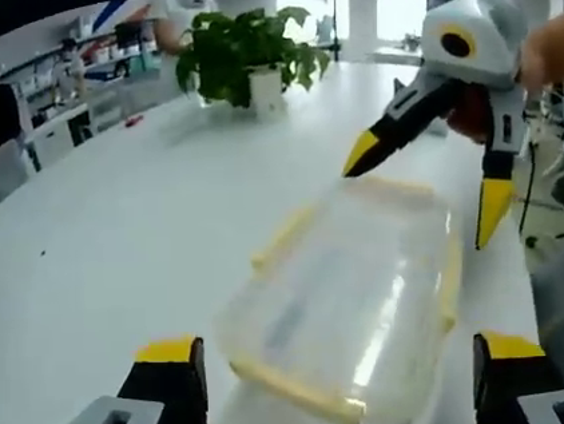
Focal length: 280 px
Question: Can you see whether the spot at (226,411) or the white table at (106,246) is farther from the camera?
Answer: The white table at (106,246)

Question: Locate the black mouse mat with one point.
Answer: I don't see the black mouse mat anywhere in the frame.

